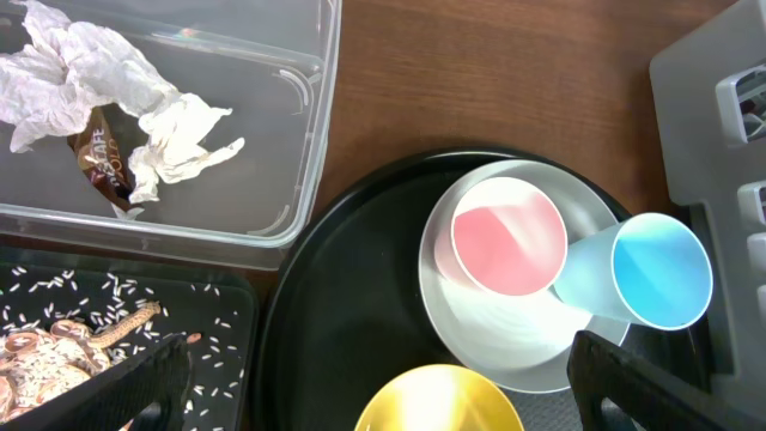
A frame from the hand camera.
Input: The round black tray located at (350, 334) — depth (centimeters)? No need to be exact.
Output: 30
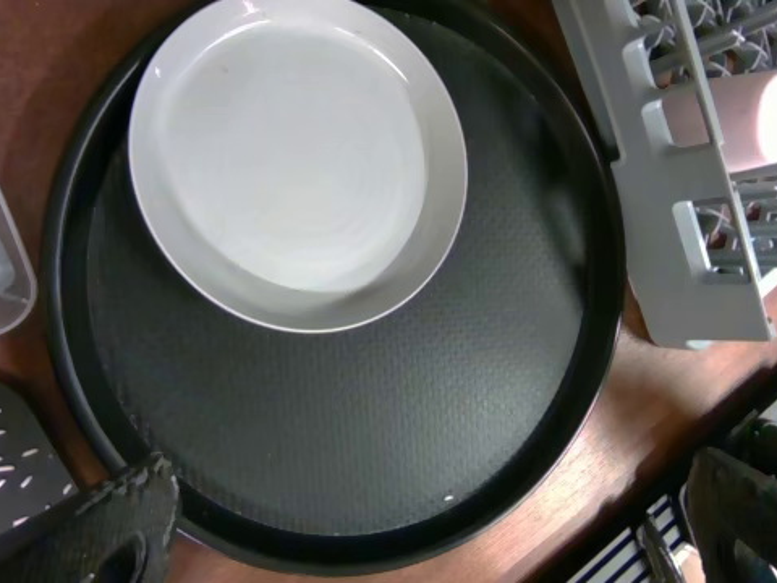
Input: The round black tray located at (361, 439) — depth (centimeters)? No need to be exact.
Output: 33
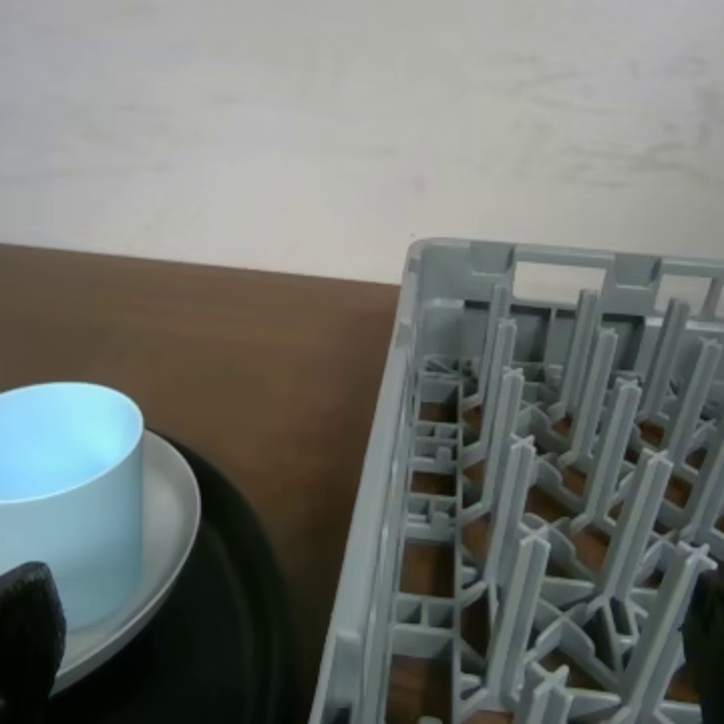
Input: The round black tray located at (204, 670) — depth (centimeters)? No need to be exact.
Output: 26
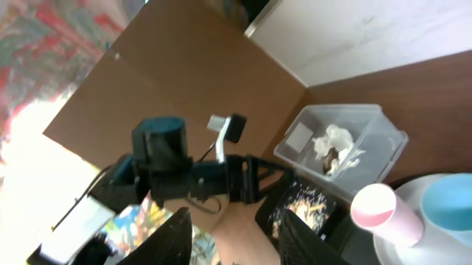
Input: The cup located at (382, 214) — depth (centimeters)? No need to be exact.
Output: 36
